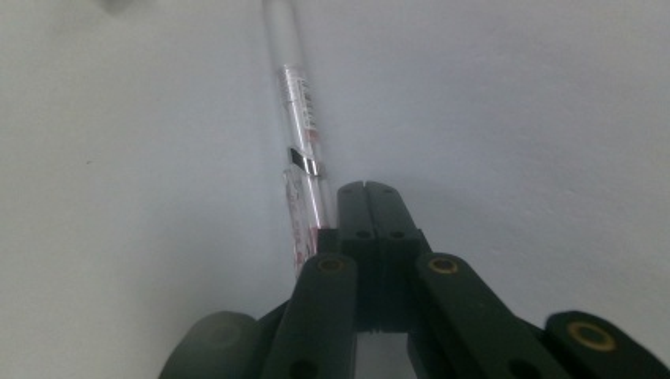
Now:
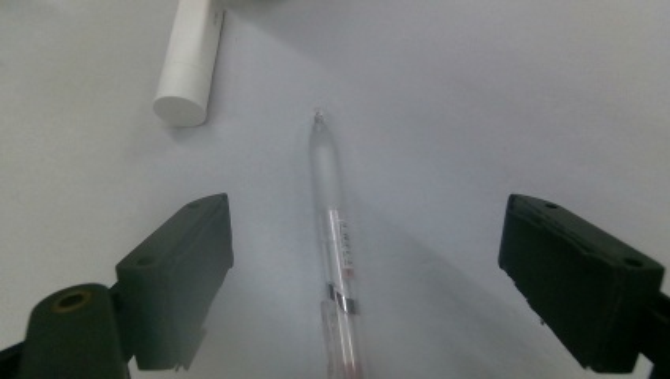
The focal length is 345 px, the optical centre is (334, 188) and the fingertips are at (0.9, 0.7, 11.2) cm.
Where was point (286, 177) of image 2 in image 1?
[238, 41]
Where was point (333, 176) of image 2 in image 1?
[290, 33]
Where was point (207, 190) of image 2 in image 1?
[149, 65]
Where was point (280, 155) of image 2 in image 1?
[230, 18]
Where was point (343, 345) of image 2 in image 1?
[309, 209]
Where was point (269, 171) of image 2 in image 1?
[219, 37]
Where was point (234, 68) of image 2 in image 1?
out of view
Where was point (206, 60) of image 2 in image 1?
out of view
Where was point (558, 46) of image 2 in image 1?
out of view
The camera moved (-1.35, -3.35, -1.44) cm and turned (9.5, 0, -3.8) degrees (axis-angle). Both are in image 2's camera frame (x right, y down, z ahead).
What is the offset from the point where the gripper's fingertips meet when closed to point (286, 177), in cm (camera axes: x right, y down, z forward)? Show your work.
Same point in image 1: (238, 41)
Lens distortion: small
Without the rotation = (238, 41) rotated by (-9.5, 0, 3.8) degrees = (251, 99)
Parallax in y = 99 - 177 = -78 px
Pixels from centre = 99 - 188 = -89 px
Depth = (focal length * move down - pixels from centre * move ahead) / parallax = (345 * (-3.35) - (-89) * (-1.44)) / (-78) = (-1155.75 - 128.16) / (-78) = -1283.91 / (-78) = 16.5 cm
Right of the camera = (x - centre x) * depth / focal length = (286 - 334) * 16.5 / 345 = -2.3 cm
Down from the camera = (y - centre y) * depth / focal length = (177 - 188) * 16.5 / 345 = -0.5 cm
From the fingertips = (right, down, depth) - fingertips = (-2.3, -0.5, 16.5) - (0.9, 0.7, 11.2) = (-3.2, -1.2, 5.3) cm
Is that point where the fingertips would close? no
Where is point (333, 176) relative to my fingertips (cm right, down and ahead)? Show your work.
Same point in image 1: (290, 33)
Lens distortion: small
Without the rotation = (290, 33) rotated by (-9.5, 0, 3.8) degrees = (300, 95)
Parallax in y = 95 - 176 = -81 px
Pixels from centre = 95 - 188 = -93 px
Depth = (focal length * move down - pixels from centre * move ahead) / parallax = (345 * (-3.35) - (-93) * (-1.44)) / (-81) = (-1155.75 - 133.92) / (-81) = -1289.67 / (-81) = 15.9 cm
Right of the camera = (x - centre x) * depth / focal length = (333 - 334) * 15.9 / 345 = 0.0 cm
Down from the camera = (y - centre y) * depth / focal length = (176 - 188) * 15.9 / 345 = -0.6 cm
From the fingertips = (right, down, depth) - fingertips = (0.0, -0.6, 15.9) - (0.9, 0.7, 11.2) = (-0.9, -1.3, 4.7) cm
Is that point where the fingertips would close? no
